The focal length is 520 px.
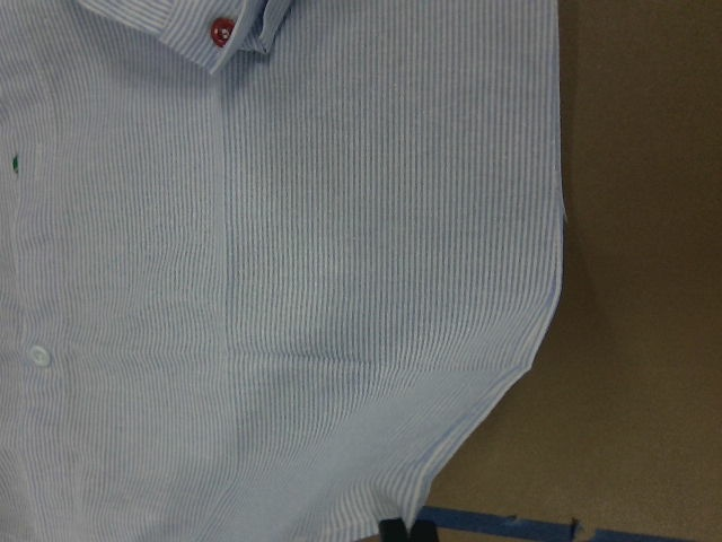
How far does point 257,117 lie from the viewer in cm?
24.5

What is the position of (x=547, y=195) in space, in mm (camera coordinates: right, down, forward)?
(77, -31, 218)

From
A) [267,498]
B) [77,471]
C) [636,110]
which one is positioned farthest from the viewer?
[77,471]

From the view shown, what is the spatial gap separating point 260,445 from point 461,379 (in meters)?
0.111

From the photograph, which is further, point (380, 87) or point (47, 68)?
point (47, 68)

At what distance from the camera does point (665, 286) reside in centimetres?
21.3

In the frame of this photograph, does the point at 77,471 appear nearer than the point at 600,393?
No

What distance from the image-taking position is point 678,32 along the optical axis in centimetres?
20.1

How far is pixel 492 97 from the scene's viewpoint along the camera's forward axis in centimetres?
21.9

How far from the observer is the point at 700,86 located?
202 mm

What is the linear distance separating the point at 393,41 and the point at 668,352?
176 millimetres

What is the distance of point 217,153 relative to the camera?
0.823 ft

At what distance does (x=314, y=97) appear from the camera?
0.238 metres

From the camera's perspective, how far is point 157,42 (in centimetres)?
25.2

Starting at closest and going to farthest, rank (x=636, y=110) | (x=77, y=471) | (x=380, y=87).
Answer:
(x=636, y=110) → (x=380, y=87) → (x=77, y=471)

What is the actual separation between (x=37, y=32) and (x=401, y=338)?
24.0 cm

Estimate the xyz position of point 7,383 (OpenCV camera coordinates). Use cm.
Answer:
(-20.6, 6.6, 30.1)

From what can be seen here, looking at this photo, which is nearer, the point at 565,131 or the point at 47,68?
the point at 565,131

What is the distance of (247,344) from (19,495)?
181 millimetres

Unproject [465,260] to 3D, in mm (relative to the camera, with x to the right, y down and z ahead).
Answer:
(45, -4, 229)

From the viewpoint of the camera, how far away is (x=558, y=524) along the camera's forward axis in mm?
235

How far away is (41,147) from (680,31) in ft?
0.998

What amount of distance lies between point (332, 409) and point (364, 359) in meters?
0.030
